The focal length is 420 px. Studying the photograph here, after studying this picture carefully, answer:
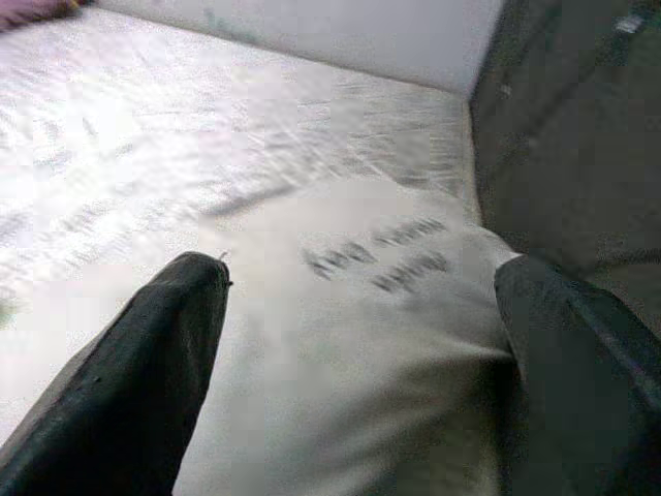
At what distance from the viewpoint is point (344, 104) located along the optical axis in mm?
1024

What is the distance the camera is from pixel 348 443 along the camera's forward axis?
28.3 cm

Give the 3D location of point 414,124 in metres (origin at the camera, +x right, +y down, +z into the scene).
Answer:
(0.198, -0.281, 0.991)

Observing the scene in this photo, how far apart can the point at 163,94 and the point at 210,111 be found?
0.409 feet

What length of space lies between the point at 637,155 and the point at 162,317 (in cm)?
36.5

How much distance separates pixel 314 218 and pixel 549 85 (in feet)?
1.21

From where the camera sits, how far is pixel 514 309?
0.319ft

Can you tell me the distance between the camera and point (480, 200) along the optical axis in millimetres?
741

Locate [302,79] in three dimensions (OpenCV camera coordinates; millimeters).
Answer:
(-75, -438, 1117)

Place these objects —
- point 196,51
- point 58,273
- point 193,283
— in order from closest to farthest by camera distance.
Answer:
1. point 193,283
2. point 58,273
3. point 196,51

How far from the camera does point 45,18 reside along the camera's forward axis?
45.85 inches

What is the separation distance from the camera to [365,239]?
38.4 cm

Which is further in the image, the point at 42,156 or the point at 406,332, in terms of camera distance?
the point at 42,156

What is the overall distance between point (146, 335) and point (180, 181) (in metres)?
0.68

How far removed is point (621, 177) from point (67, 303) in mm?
437

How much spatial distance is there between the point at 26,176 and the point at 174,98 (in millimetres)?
373

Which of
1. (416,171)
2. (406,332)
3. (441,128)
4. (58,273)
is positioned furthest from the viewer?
(441,128)

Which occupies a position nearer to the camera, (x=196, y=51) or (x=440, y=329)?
(x=440, y=329)

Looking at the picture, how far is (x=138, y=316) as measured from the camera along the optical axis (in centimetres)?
6.9

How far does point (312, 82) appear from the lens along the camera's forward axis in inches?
43.59

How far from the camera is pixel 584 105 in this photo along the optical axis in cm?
42.7

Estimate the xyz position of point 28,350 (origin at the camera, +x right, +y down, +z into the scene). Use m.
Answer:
(-0.203, 0.071, 0.283)

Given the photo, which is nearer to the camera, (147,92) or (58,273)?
(58,273)
